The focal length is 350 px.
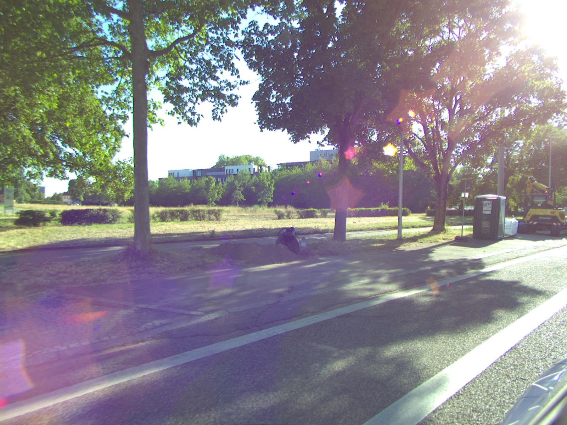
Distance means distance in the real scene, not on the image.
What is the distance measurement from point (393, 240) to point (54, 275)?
12.3 m

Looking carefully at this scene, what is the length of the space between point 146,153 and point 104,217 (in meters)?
11.1

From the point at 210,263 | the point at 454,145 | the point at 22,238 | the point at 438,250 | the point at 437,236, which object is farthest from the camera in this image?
the point at 454,145

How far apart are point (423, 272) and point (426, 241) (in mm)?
7516

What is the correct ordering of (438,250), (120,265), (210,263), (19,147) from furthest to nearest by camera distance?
(19,147), (438,250), (210,263), (120,265)

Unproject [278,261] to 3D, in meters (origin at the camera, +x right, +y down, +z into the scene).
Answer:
(-0.15, 1.26, 9.39)

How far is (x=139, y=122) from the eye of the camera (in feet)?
25.3

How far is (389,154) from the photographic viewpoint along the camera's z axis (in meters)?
18.4

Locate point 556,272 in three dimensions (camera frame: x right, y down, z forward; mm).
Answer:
(6841, 1443, 9336)

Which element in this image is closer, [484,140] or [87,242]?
[87,242]

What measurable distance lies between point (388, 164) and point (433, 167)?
254 cm

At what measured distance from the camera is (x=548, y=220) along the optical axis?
24.3m

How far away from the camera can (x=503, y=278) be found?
8.33 metres

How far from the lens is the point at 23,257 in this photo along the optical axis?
329 inches

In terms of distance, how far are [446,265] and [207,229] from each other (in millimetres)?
9482

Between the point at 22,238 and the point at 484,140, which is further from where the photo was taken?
the point at 484,140

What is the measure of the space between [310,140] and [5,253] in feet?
33.3

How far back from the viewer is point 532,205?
2519 centimetres

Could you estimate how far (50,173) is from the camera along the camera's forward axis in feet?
65.5

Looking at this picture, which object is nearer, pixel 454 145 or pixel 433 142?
pixel 454 145

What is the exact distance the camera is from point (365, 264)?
9.61 metres

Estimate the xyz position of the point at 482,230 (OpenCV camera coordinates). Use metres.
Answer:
(10.60, 0.90, 19.63)

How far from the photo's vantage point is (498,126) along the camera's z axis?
64.4 feet
